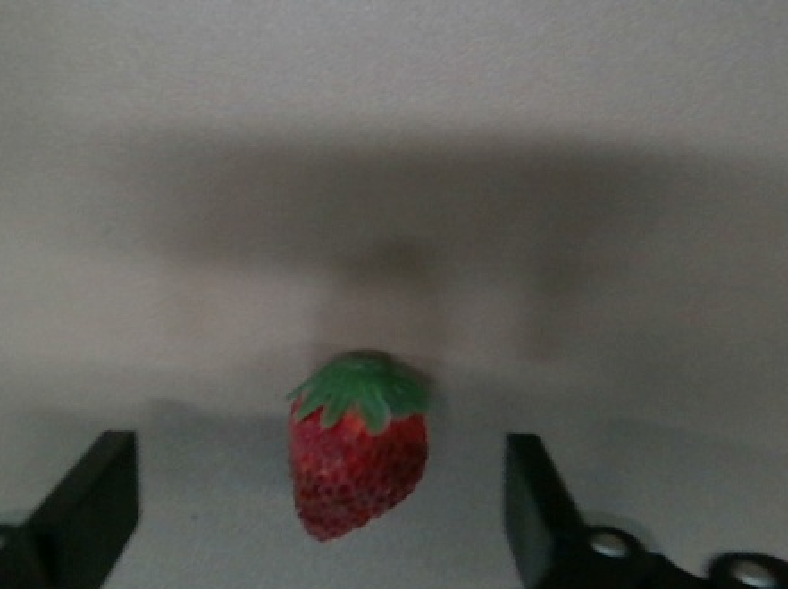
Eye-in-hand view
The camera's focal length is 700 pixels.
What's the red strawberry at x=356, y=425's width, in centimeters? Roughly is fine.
Approximately 3 centimeters.
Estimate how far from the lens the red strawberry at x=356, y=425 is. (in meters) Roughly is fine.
0.14 meters, roughly.
